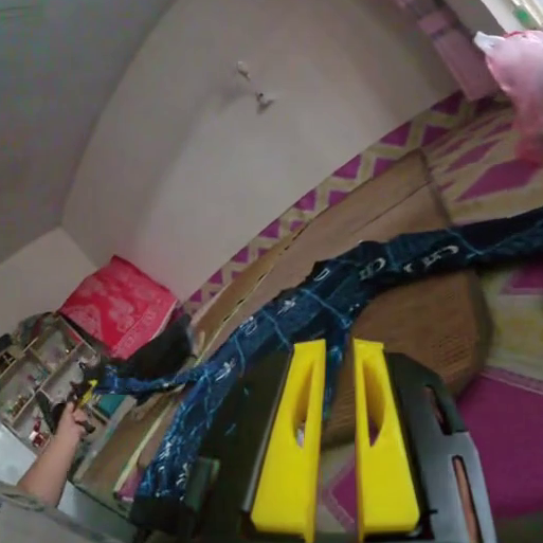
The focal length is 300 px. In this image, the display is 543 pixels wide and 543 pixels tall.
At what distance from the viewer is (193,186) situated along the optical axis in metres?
2.981

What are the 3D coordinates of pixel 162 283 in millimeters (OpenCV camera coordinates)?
(-1384, 105, 3772)

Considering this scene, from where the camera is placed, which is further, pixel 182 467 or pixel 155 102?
pixel 155 102

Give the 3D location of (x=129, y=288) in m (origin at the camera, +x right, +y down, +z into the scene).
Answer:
(-1.757, 0.140, 3.596)

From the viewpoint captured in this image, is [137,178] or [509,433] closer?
[509,433]

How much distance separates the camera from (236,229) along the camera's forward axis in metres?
2.999

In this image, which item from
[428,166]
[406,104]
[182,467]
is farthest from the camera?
[406,104]

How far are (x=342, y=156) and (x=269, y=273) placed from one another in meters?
1.256

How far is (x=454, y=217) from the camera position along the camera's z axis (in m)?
0.593

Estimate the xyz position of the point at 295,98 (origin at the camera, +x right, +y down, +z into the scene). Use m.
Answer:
(0.129, -1.388, 2.266)

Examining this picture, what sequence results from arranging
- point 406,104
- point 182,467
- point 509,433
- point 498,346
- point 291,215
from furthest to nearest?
1. point 291,215
2. point 406,104
3. point 182,467
4. point 498,346
5. point 509,433

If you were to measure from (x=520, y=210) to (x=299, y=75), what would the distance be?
7.458 ft

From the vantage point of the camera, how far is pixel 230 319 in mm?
1462

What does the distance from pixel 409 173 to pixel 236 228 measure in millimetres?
1907

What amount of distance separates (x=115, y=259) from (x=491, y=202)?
13.368 ft

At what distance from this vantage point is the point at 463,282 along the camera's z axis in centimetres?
37.1

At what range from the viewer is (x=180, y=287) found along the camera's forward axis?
12.063 ft

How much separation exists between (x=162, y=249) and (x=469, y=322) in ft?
11.696

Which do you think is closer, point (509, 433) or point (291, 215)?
point (509, 433)

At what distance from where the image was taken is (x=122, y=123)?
295.5 centimetres

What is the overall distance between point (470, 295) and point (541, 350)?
139 millimetres

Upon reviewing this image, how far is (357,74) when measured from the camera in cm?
200.2

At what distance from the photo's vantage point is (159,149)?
9.625 ft
